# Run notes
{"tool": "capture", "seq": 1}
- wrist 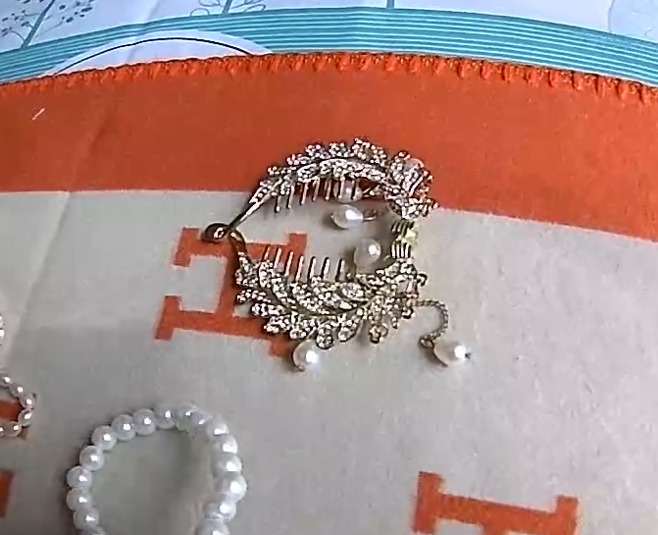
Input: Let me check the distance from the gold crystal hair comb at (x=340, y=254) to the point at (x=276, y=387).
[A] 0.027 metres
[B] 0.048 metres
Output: B
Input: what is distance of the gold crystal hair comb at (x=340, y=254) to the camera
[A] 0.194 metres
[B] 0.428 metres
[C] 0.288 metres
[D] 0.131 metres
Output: A
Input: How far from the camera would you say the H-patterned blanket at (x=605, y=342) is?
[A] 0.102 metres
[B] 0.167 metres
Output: B
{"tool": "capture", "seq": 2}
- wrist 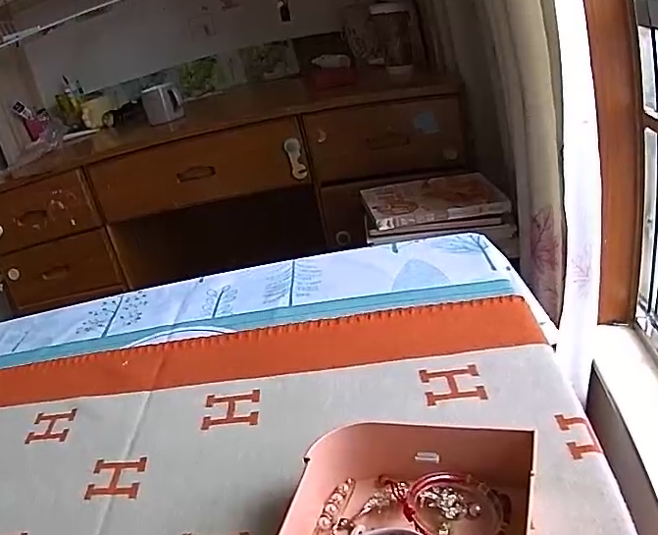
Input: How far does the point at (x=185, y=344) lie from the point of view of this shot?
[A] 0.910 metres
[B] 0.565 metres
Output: B
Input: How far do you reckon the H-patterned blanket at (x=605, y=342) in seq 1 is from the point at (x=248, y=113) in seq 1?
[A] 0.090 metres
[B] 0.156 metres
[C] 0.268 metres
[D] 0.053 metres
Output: B
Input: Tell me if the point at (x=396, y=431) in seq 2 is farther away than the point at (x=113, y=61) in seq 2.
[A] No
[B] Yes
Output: A
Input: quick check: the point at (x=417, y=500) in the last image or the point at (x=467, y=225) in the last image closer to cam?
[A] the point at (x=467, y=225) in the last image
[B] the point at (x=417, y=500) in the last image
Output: B
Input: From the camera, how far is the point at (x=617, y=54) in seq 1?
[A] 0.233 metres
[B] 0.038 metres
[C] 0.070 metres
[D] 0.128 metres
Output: A
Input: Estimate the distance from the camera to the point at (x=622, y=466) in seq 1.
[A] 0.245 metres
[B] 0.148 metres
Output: B
